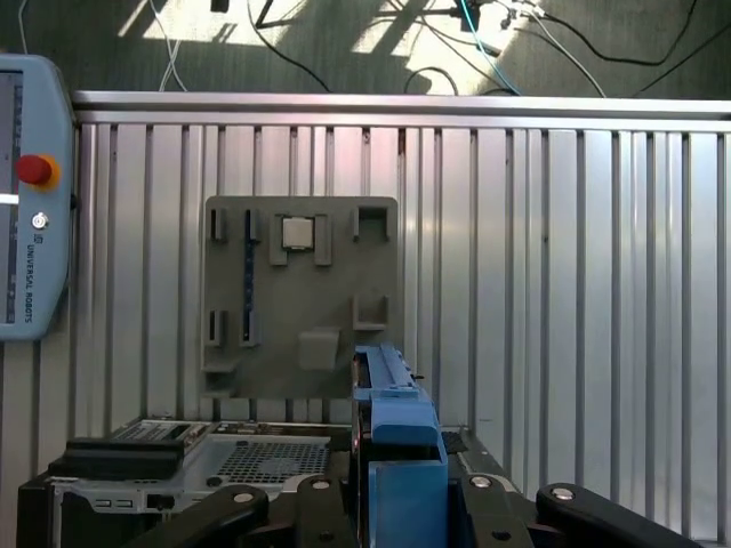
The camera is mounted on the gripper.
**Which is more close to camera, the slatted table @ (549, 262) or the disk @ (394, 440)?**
The disk

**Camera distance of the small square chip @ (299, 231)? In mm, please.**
480 millimeters

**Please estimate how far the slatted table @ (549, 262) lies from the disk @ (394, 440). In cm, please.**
42.9 centimeters

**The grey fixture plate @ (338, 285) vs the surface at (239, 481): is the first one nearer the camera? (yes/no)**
No

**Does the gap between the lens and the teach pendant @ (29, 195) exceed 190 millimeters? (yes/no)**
Yes

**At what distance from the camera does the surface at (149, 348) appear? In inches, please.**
19.5 inches

